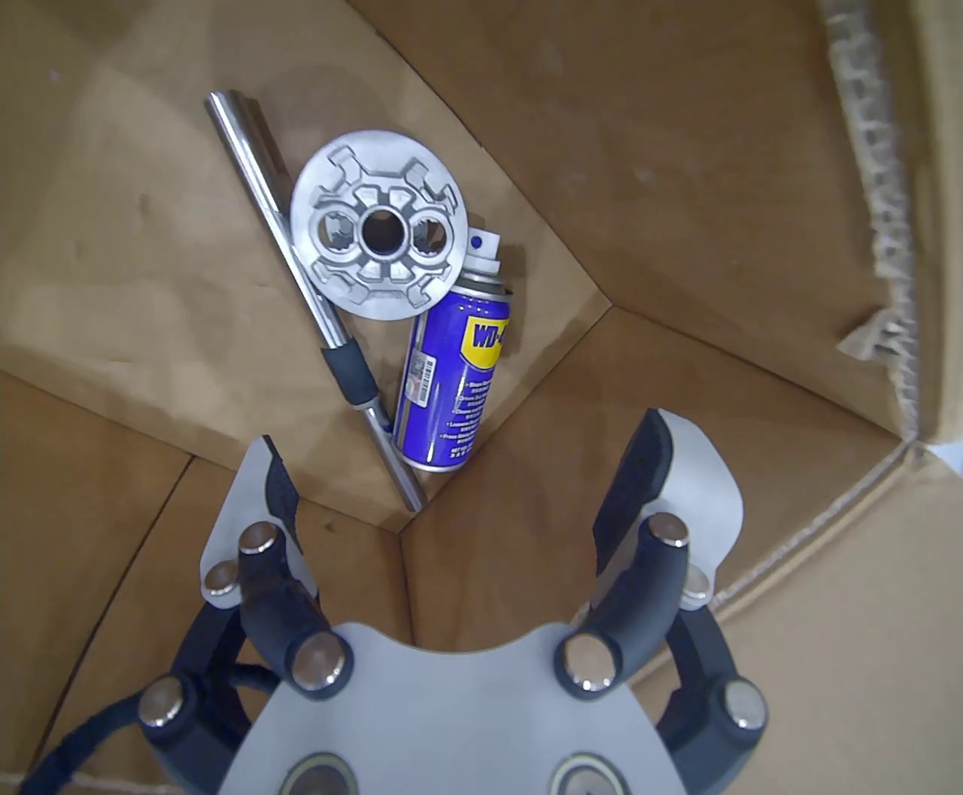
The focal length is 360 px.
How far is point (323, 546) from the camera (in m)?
0.220
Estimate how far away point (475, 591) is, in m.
0.190
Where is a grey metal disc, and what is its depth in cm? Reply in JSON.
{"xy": [379, 219], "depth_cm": 12.3}
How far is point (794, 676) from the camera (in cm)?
9.4
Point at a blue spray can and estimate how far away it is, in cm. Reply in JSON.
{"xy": [456, 340], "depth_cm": 16.0}
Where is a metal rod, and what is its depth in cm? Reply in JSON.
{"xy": [242, 139], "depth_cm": 13.0}
